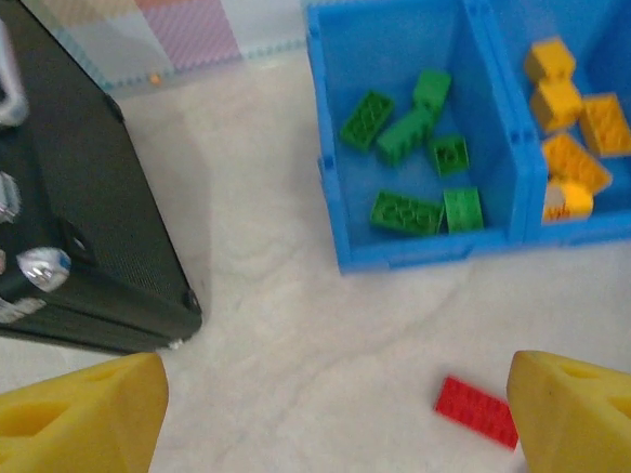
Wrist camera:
Input: Give the horizontal offset in the image from the fingertips to the green lego at (x=371, y=115). [inches]
Output: Right by 1.6 in
Input: What direction, left or right, puts the gripper in line with the yellow brick at (x=606, y=132)?
Output: Right
Input: How far forward of the tool tip is the green lego at (x=371, y=115), along the tool axis, in inches?
Output: 14.9 in
